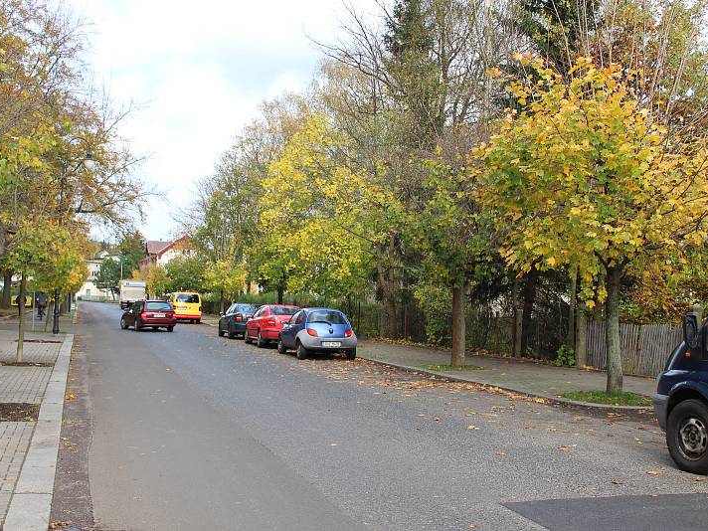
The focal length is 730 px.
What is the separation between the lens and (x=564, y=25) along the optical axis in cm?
1960

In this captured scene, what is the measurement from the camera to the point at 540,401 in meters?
12.8

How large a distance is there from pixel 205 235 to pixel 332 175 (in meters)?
29.2

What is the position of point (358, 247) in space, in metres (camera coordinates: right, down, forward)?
(0.18, -0.72, 28.67)

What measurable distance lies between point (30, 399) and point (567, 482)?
8.37 meters

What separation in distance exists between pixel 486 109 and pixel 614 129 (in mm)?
10604

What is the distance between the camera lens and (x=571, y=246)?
37.5ft

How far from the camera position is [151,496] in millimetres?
6253

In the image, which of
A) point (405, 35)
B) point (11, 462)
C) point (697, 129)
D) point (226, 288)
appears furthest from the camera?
point (226, 288)

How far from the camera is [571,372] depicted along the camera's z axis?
1740 cm

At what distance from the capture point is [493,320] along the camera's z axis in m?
22.7

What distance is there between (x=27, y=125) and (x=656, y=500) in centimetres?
962

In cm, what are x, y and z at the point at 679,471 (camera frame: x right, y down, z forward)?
(333, 211, 744)

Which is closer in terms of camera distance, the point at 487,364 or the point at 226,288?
the point at 487,364

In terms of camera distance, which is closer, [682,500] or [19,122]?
[682,500]

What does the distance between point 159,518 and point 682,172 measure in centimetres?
945

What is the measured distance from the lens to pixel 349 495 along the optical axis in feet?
20.5

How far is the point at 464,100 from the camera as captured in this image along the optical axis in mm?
25078

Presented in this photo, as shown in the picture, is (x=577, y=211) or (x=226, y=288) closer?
(x=577, y=211)

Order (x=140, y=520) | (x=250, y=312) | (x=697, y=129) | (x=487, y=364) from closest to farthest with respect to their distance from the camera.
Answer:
(x=140, y=520), (x=697, y=129), (x=487, y=364), (x=250, y=312)

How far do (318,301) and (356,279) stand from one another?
1000cm

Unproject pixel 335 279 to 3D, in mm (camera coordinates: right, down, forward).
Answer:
(-751, 589, 29831)

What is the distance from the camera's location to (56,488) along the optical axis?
650 cm
